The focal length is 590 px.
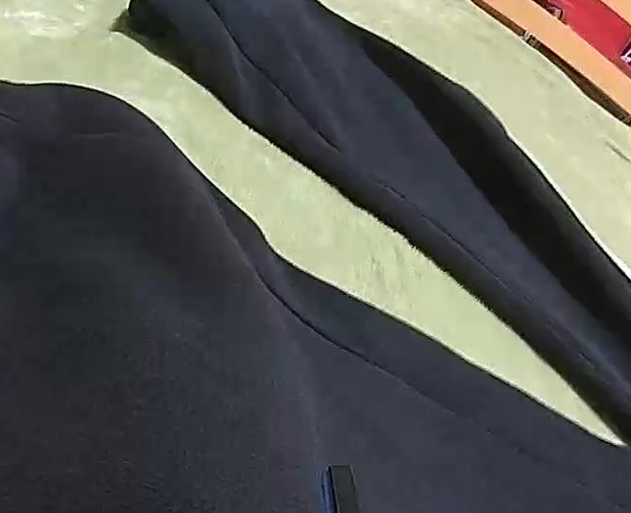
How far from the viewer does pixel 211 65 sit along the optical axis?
38.4 cm

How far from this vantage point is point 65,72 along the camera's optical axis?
32.2 centimetres

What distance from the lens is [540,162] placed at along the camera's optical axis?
2.194 ft

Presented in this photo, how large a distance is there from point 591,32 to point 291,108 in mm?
2114

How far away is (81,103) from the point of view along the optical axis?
0.22 m

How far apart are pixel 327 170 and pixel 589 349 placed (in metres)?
0.21

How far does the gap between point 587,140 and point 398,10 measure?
0.36m

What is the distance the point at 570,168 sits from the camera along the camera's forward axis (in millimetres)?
721

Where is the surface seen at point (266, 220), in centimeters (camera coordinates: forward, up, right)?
(32.2, 2.0, -2.7)

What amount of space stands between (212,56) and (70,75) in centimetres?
10.2

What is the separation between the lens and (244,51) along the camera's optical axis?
40.5cm

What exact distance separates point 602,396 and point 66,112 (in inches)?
13.44

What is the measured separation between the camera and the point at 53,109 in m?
0.21

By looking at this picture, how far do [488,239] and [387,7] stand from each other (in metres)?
0.54

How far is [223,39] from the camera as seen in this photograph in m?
0.39

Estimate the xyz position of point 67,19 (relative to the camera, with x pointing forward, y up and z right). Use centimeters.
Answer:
(36.5, 17.1, -17.0)

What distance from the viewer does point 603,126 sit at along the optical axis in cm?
99.9

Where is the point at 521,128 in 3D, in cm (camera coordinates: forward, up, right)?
(72.1, 17.1, 26.5)
